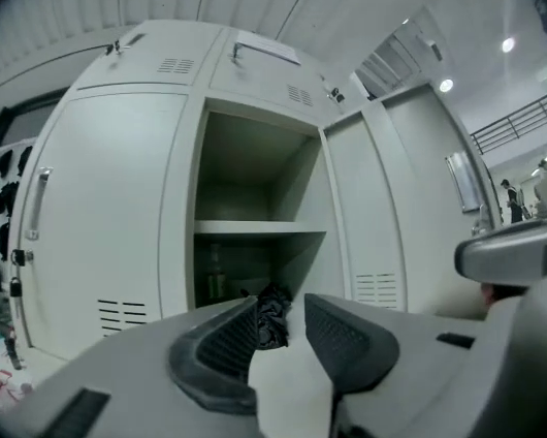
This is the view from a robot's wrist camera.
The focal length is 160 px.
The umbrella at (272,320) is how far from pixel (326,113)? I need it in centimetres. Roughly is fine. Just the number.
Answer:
60
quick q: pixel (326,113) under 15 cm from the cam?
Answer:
No
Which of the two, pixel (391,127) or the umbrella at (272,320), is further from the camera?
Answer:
umbrella at (272,320)
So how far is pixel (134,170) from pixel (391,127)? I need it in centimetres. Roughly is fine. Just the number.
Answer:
39
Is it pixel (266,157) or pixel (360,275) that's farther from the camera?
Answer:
pixel (266,157)
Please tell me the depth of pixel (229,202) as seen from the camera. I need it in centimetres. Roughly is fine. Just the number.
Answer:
59
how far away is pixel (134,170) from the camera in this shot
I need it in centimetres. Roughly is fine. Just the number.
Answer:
15
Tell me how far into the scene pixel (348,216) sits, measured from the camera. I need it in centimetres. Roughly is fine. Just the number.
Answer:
27
